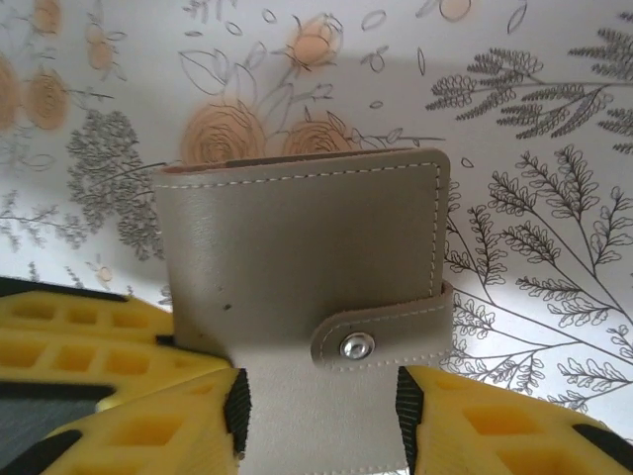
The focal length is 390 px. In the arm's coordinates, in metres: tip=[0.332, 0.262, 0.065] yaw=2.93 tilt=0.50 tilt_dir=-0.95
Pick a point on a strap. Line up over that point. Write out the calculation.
Strap: pixel (382, 331)
Where the gripper would land: (343, 359)
Error right in the picture ≈ 0.010 m
Error up in the picture ≈ 0.007 m
Picture right, in the arm's axes = (cos(yaw), sin(yaw)) = (cos(2.93), sin(2.93)) = (-0.978, 0.210)
Picture up, in the arm's axes = (-sin(yaw), cos(yaw)) = (-0.210, -0.978)
Move = error right * picture right + error up * picture up = 0.010 * (-0.978, 0.210) + 0.007 * (-0.210, -0.978) = (-0.011, -0.005) m
New position = tip + move = (0.332, 0.262) + (-0.011, -0.005) = (0.321, 0.257) m
Distance to move = sqrt((-0.011)^2 + (-0.005)^2) = 0.012 m
Lined up to begin with (within 0.02 m)? 0.012 < 0.02, so yes
